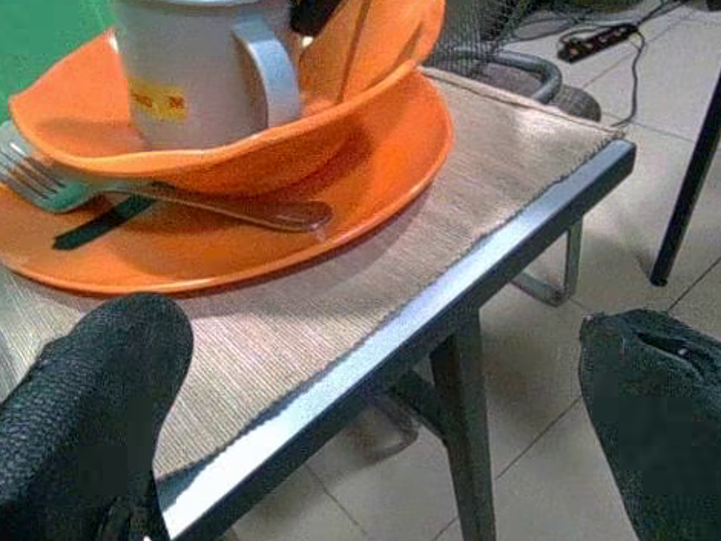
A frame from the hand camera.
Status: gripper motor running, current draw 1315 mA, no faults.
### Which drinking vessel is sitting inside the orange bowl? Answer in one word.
Mug

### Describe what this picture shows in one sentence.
Two dark gripper fingers are near the corner of a table that holds a stack of orange dishes with a mug and cutlery, above a tiled floor.

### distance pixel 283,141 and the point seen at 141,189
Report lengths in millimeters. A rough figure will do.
Around 90 millimeters.

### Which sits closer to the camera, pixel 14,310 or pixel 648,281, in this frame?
Pixel 14,310 is closer.

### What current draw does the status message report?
1315 mA

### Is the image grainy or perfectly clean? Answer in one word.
Grainy

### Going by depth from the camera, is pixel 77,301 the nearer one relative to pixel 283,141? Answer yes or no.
No

